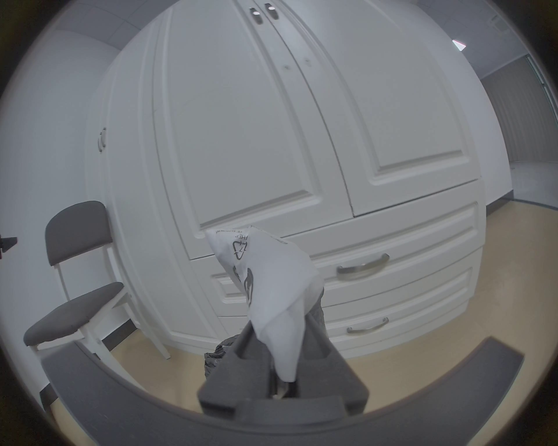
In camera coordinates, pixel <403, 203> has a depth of 24 centimetres.
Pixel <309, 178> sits 27 centimetres from the camera.
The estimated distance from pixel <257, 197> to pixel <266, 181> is 4 centimetres.
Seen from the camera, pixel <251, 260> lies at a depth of 8 centimetres.
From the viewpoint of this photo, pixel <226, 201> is 30 centimetres away.
